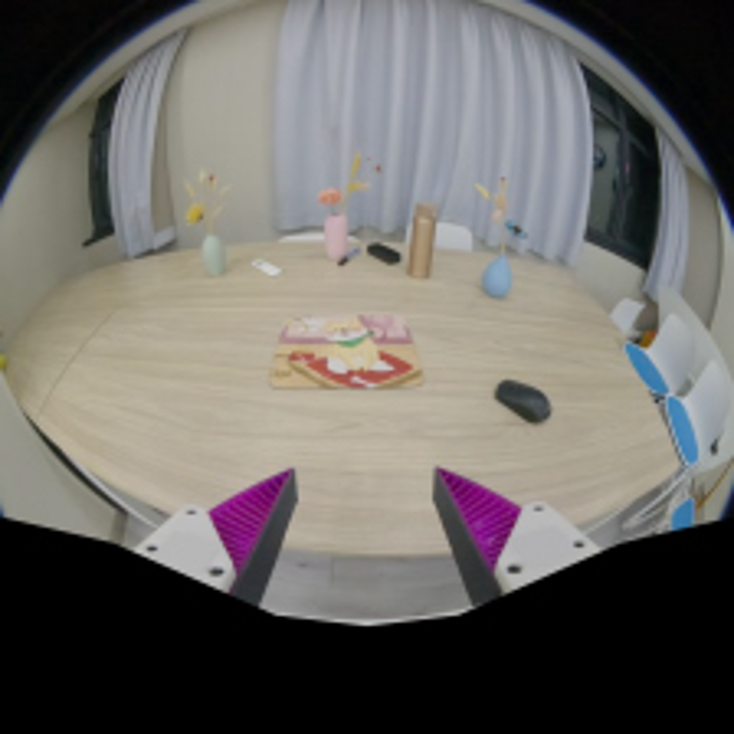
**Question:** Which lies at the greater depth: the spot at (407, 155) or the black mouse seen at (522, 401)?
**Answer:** spot at (407, 155)

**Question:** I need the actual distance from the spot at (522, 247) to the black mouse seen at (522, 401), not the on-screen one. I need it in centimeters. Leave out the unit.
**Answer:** 123.9

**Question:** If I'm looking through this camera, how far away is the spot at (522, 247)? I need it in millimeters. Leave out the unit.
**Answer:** 1273

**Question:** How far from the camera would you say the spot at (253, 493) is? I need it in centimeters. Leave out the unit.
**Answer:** 12.2

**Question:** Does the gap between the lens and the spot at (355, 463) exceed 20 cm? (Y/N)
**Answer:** Y.

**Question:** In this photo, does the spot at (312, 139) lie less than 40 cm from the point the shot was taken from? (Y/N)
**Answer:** N.

